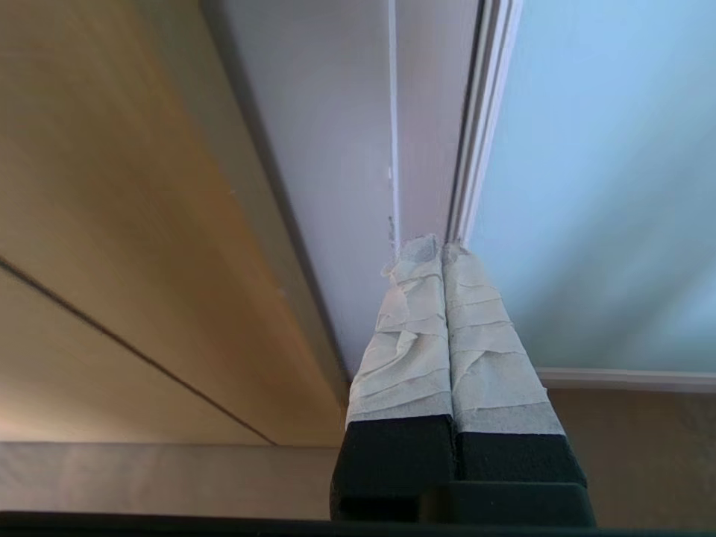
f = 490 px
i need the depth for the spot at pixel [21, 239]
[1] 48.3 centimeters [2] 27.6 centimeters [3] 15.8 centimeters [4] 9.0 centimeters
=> 2
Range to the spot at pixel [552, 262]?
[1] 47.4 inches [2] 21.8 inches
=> 2
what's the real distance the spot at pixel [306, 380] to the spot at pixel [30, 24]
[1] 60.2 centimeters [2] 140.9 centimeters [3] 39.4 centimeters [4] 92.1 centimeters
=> 3
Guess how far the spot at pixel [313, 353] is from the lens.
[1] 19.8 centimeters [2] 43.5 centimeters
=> 2
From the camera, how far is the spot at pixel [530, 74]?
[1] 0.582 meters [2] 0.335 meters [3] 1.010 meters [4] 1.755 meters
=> 2
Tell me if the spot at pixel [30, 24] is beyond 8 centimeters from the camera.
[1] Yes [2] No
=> 1
